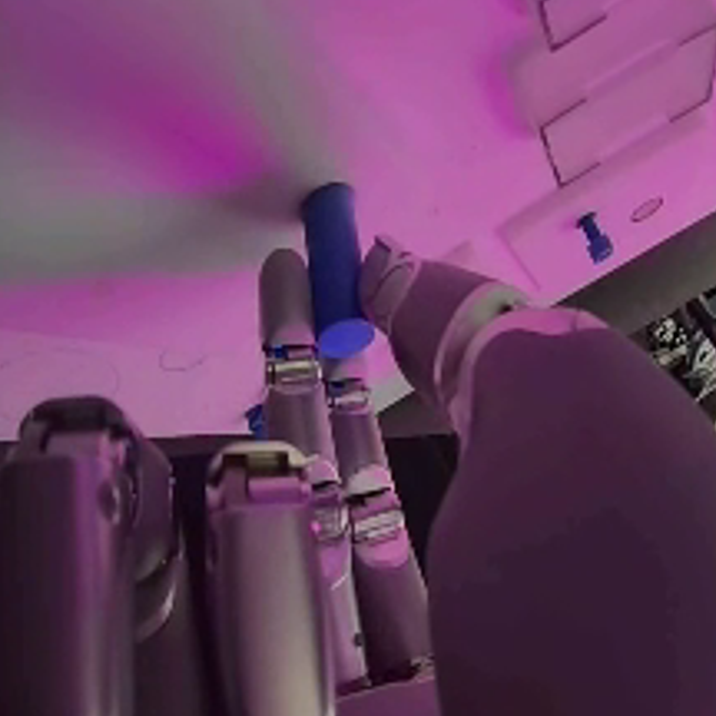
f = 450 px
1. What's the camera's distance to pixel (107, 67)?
3.4 inches
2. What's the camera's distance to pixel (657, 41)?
4.0 inches
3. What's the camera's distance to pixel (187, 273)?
6.2 inches
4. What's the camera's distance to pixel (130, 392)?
8.7 inches
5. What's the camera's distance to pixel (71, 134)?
3.8 inches
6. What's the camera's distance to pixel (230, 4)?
3.4 inches
